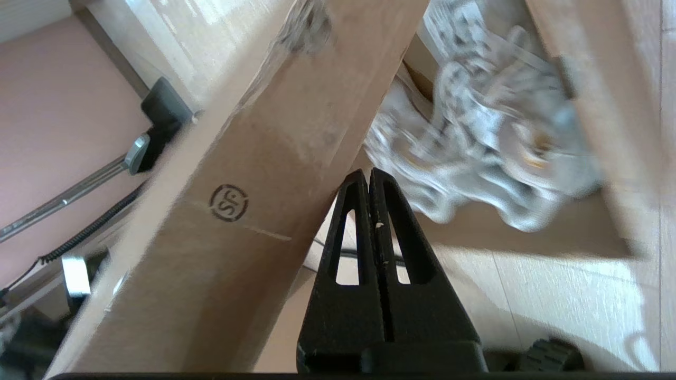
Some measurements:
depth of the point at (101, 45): 1197 mm
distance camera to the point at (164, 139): 1248 mm
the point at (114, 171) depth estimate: 1262 mm
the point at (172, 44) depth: 854 mm
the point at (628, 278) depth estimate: 399 mm
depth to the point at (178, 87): 1041 mm
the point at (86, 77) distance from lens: 1178 mm
